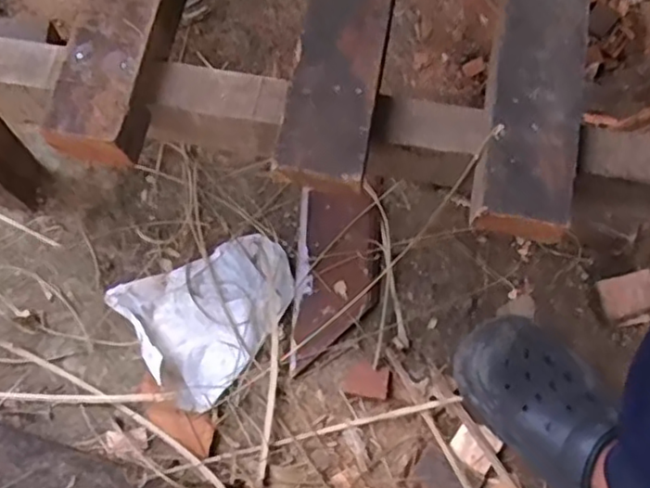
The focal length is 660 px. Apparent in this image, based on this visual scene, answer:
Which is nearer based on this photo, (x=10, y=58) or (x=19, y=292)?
(x=10, y=58)

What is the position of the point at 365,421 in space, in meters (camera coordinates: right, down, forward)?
(0.042, 0.182, 0.679)

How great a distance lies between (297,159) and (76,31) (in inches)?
7.25

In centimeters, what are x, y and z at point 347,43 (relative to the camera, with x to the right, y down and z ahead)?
(1.5, -13.8, 45.5)

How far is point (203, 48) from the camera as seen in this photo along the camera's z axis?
79.7cm

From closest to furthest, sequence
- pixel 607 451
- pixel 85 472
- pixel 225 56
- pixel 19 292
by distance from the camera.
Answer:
pixel 607 451 → pixel 85 472 → pixel 19 292 → pixel 225 56

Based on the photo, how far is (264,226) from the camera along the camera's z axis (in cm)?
73.8

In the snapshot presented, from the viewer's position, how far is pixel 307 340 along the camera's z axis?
2.279 feet

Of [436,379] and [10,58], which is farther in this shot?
[436,379]

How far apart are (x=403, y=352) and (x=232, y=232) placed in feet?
0.755

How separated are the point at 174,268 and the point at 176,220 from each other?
0.055 m

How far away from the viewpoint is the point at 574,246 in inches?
28.93

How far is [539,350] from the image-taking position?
2.117ft

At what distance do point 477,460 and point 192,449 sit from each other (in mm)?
286

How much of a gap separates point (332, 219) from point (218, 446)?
10.47 inches

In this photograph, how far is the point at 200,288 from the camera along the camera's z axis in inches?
28.12

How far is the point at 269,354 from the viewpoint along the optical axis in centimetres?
69.0

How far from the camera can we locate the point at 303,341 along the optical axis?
2.275ft

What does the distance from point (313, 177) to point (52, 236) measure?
425 mm

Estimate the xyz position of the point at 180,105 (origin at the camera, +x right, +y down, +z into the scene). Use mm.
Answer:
(-102, -98, 468)

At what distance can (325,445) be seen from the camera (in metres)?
0.673

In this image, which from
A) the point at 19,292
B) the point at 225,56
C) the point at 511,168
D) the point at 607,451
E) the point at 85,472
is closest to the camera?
the point at 511,168

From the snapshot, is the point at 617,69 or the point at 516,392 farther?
the point at 617,69
